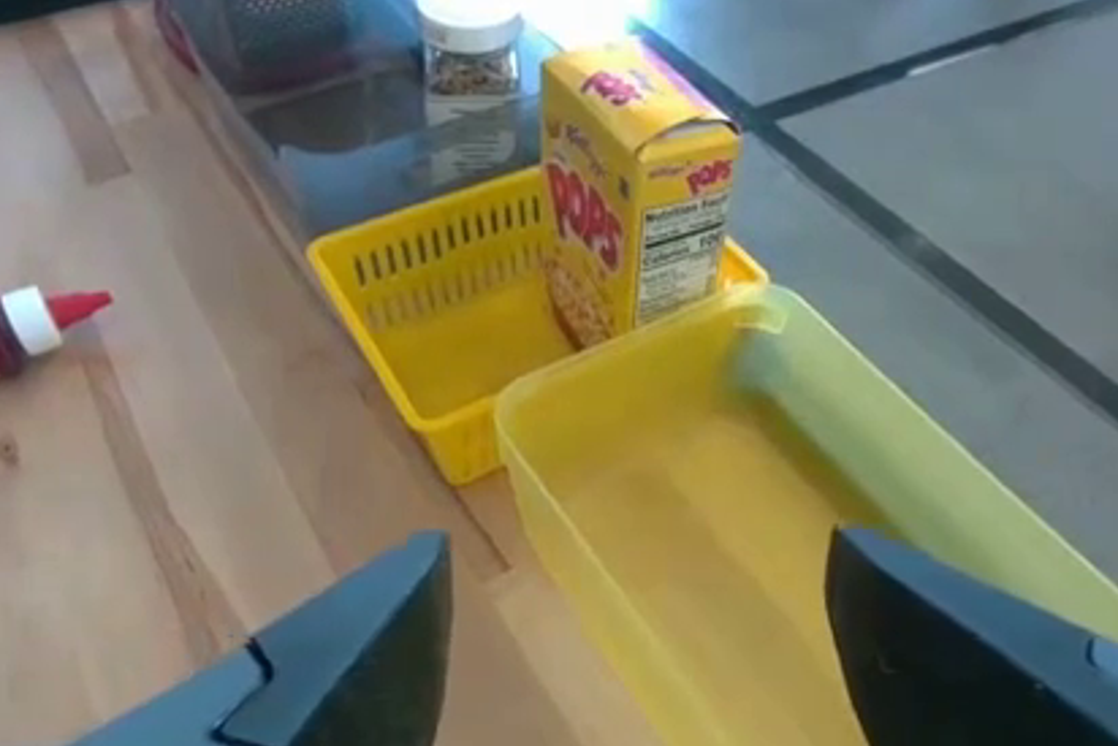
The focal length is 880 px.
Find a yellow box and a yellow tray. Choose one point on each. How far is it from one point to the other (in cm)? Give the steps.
Yellow box: at (639, 142), depth ≈ 28.2 cm
Yellow tray: at (717, 435), depth ≈ 36.3 cm
Offset in the image plane ≈ 10.2 cm
Depth offset = 36.3 − 28.2 = 8.1 cm
Distance = √(offset in the image plane² + depth offset²) = √(10.2² + 8.1²) = 13.0 cm
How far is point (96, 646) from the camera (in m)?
0.302
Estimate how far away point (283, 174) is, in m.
0.385
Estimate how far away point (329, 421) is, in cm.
36.7
